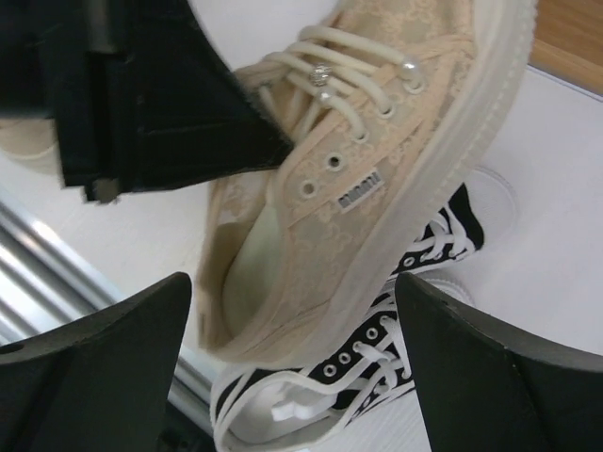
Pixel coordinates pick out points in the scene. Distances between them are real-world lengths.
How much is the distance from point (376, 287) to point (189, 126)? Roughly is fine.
~5 inches.
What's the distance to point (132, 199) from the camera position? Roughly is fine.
~14 inches.
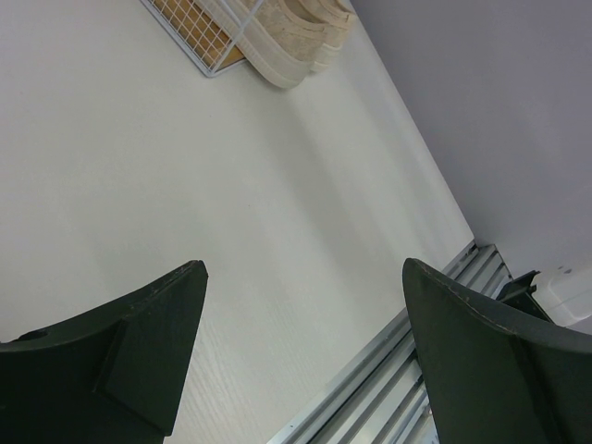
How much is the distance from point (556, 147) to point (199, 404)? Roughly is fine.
~28 inches.
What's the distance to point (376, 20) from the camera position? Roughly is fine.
~31 inches.
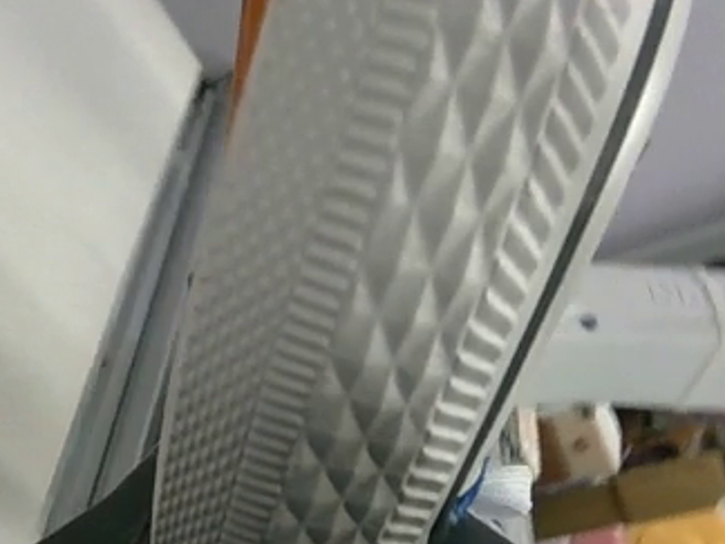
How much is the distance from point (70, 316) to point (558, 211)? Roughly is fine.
~13 inches.
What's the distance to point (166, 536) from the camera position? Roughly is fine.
~3 inches.
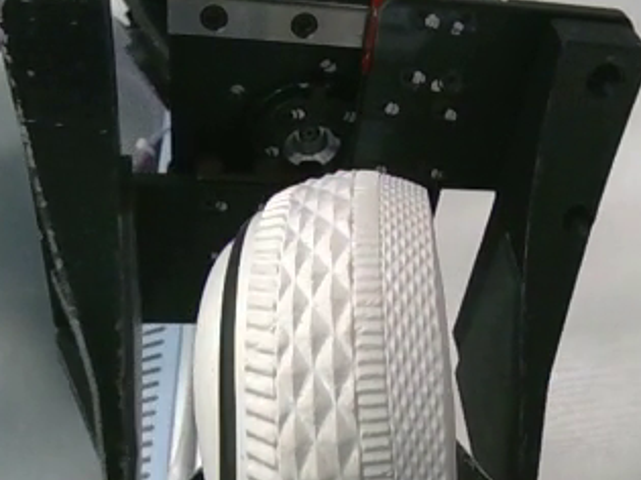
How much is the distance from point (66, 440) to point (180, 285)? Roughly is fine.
~14 inches.
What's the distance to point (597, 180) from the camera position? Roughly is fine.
~7 inches.
